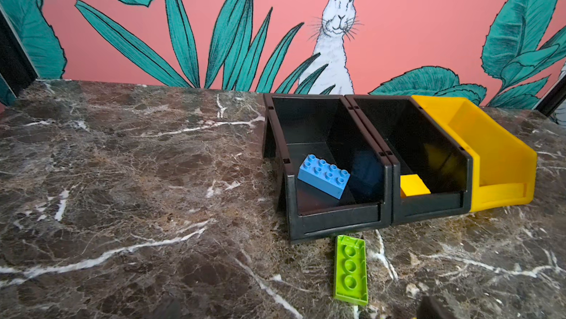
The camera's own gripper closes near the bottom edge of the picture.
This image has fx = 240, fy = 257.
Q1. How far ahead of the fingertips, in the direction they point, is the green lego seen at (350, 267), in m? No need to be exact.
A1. 0.12m

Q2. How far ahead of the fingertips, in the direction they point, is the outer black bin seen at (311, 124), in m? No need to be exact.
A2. 0.30m

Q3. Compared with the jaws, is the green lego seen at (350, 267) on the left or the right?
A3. right

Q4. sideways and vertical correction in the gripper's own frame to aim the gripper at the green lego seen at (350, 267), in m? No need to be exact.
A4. right 0.06m, then down 0.11m

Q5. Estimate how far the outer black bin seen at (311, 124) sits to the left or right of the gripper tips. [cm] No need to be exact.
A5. right 3cm

